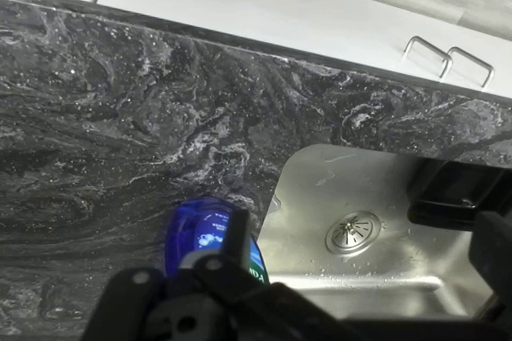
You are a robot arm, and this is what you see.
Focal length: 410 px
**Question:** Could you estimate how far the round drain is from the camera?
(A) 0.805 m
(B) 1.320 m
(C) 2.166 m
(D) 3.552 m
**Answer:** (A)

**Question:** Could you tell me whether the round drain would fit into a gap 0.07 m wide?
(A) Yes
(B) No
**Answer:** (B)

